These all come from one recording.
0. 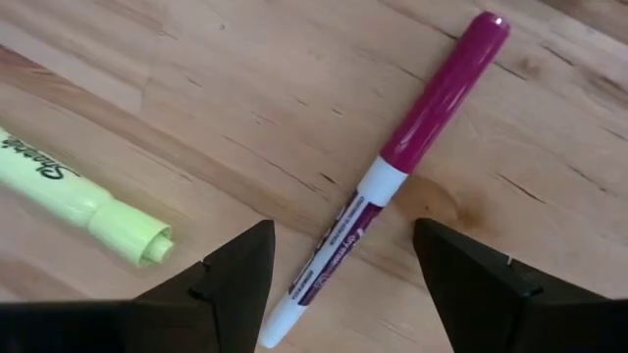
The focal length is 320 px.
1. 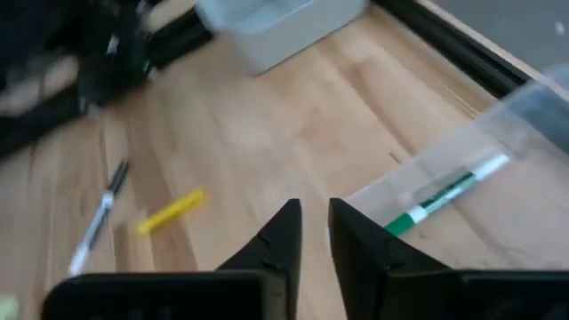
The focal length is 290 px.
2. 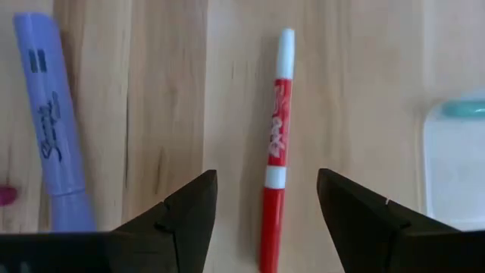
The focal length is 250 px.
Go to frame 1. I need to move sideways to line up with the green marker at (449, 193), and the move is 11.2 centimeters right.
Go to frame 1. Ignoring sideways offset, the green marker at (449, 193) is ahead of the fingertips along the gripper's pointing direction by 10.2 centimeters.
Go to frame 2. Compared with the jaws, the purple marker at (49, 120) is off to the left.
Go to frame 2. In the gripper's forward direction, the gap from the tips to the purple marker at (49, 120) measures 2.0 centimeters.
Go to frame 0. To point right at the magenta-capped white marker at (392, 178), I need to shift 1.0 centimeters right and 2.4 centimeters up.
